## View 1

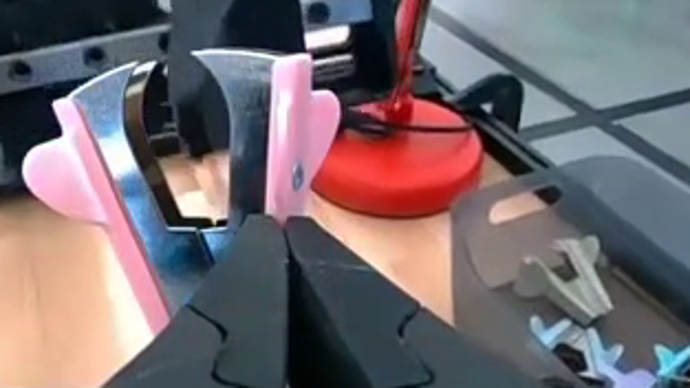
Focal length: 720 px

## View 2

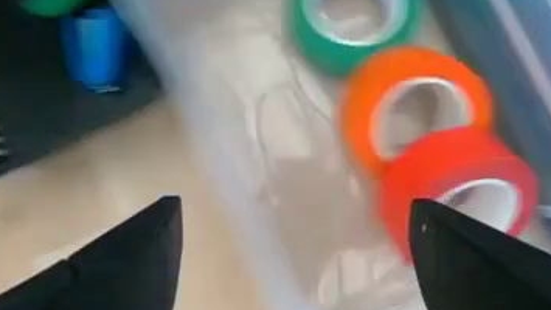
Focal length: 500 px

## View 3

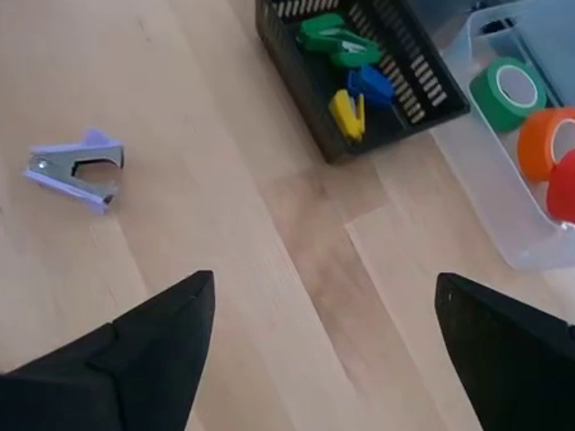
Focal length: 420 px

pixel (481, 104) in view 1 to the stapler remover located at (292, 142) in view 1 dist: 55.2 cm
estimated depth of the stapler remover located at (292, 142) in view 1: 12.8 cm
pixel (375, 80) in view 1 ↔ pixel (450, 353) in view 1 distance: 15.2 cm
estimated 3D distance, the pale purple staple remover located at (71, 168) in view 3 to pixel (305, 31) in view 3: 20.3 cm
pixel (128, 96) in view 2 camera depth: 25.9 cm
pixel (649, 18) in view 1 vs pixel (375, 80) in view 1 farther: Pixel (649, 18) in view 1
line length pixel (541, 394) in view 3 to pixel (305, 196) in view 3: 24.1 cm
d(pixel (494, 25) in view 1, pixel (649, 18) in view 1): 61.3 cm
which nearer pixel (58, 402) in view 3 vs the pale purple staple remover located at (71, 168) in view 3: Pixel (58, 402) in view 3
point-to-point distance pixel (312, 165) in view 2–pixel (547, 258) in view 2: 17.9 cm
